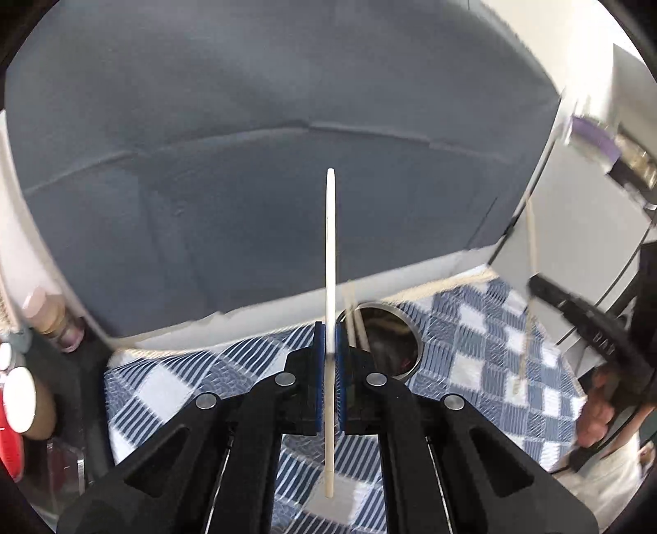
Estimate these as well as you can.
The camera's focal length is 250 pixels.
Prompt: how far away is point [396, 351] from the camera in this shot
Response: 0.296 m

Prompt: Guess how far point [375, 399] is from the lens.
Response: 0.069 m

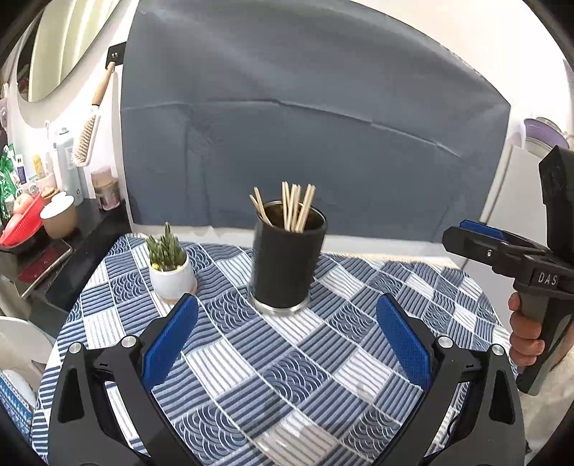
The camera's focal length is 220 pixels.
Prompt: how far away is point [212, 208] from the camera in this shot
Response: 0.508 m

Prompt: Guess how far point [380, 157] is from the lens.
Response: 0.470 m

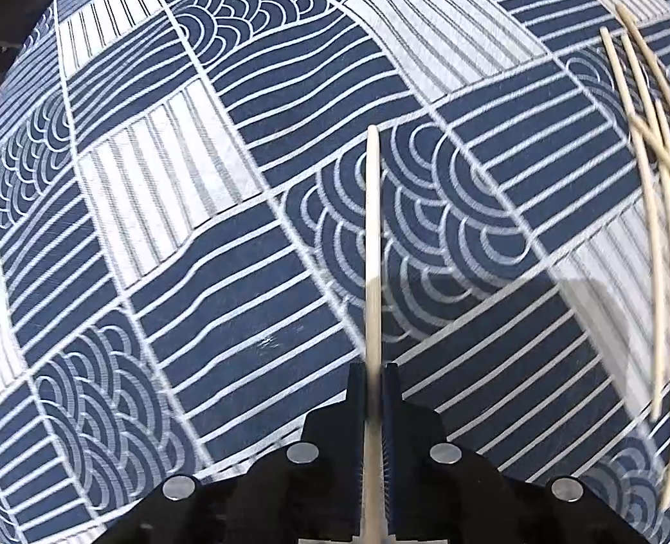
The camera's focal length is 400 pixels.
Prompt: how far away is point [209, 107] from the camera in this shot
Response: 0.156 m

Prompt: Guess how far point [387, 227] is from the lens.
Response: 0.137 m

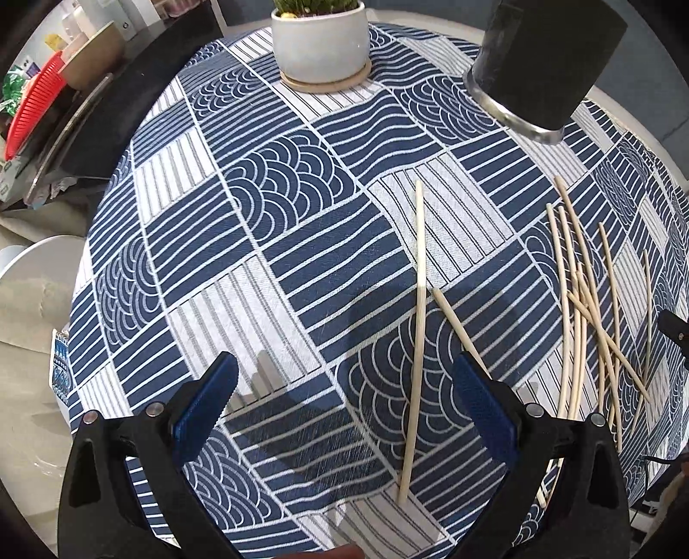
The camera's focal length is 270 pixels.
Prompt: how far away is point [450, 121] from the camera in this shot
Response: 0.164 m

Prompt: Guess how far point [442, 184] is from the lens.
Response: 0.154 m

